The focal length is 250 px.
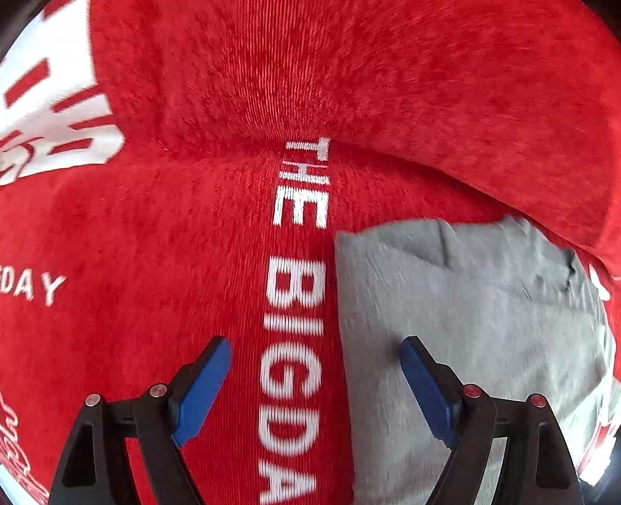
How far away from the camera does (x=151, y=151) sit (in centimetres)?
18.0

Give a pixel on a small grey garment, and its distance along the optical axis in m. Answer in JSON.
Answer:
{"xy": [477, 319], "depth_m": 0.134}

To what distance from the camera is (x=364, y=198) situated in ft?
0.57

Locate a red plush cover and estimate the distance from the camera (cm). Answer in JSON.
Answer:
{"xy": [148, 257], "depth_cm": 15.7}

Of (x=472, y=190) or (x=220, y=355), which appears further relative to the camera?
(x=472, y=190)

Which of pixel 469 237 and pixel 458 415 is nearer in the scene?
pixel 458 415

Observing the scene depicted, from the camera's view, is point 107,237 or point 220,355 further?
point 107,237

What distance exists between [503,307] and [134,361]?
269mm

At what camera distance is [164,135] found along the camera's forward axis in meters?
0.17

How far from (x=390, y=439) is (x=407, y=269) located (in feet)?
0.32

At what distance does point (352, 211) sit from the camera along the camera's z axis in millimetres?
171

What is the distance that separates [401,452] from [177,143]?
264mm

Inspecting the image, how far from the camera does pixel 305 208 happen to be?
0.555 ft

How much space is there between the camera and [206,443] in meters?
0.12

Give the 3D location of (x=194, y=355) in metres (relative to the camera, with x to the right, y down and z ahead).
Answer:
(-0.073, 0.063, 0.137)

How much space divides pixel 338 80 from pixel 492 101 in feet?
0.26

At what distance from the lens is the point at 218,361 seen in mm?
99

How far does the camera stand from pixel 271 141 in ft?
0.57

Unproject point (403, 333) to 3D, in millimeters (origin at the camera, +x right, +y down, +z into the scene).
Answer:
(50, 43, 125)
